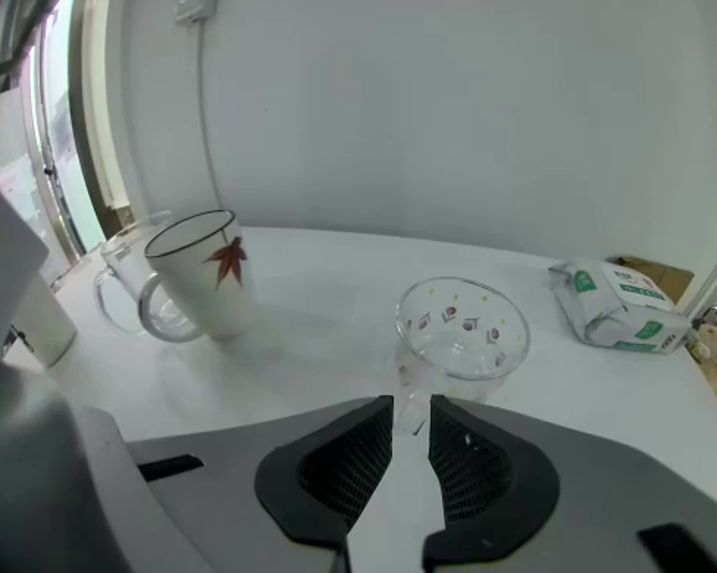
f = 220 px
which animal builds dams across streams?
the beaver
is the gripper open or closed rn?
It's open, with a small gap between the fingertips.
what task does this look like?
probably picking up a glass cup
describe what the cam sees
A gripper with black fingers is over a white table with mugs, clear glassware and a white and green soft package, against a plain white wall.
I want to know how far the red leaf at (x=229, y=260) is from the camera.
162 mm
